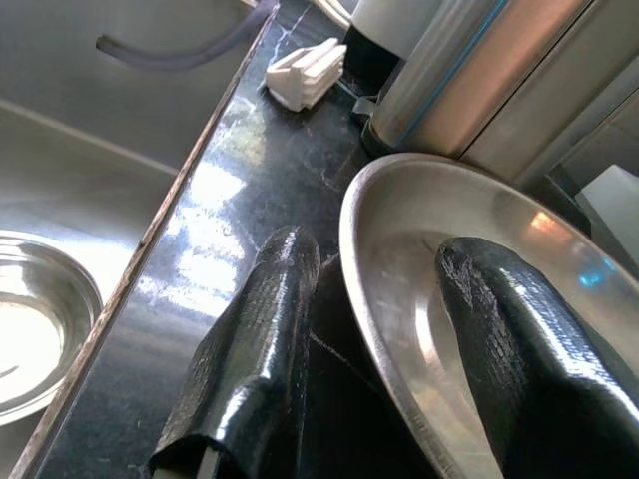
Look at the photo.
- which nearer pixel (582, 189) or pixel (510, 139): Pixel (510, 139).
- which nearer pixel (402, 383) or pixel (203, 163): Pixel (402, 383).
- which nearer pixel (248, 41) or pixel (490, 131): Pixel (490, 131).
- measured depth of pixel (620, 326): 185 mm.
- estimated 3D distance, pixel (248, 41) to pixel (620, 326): 363 mm.
